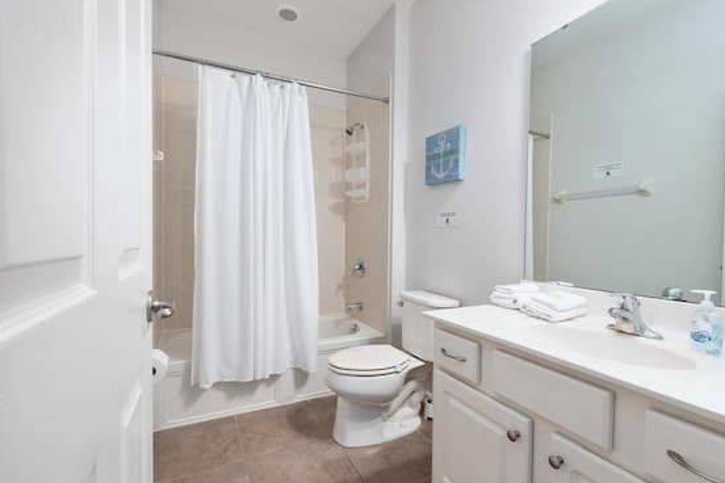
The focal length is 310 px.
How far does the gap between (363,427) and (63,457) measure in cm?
153

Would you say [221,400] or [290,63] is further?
[290,63]

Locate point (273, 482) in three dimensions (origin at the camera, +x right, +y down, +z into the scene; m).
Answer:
(-0.37, 1.00, 1.34)

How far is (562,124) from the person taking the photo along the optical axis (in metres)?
1.22

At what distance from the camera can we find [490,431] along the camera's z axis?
95cm

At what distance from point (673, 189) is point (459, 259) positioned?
2.82ft

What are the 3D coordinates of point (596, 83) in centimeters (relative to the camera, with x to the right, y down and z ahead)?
(83, -56, 113)

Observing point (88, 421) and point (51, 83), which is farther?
point (88, 421)

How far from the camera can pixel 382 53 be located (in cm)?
214

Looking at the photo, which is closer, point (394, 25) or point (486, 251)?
point (486, 251)

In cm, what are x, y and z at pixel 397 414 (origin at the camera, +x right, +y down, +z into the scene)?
(18, 91, 172)

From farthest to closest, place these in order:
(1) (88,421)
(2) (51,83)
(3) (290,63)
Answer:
(3) (290,63) > (1) (88,421) > (2) (51,83)

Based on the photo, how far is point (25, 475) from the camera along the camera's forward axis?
0.22m

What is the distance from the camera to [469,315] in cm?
114

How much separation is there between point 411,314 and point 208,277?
3.76 ft

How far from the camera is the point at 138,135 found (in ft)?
1.82

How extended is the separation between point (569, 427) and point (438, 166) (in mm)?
1306

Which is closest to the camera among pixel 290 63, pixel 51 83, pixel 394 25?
pixel 51 83

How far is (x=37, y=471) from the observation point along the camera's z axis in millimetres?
233

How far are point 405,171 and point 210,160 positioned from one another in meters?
1.18

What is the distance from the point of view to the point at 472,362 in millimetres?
1004

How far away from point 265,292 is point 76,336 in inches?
61.4

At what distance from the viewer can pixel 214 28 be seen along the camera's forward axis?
7.11 ft
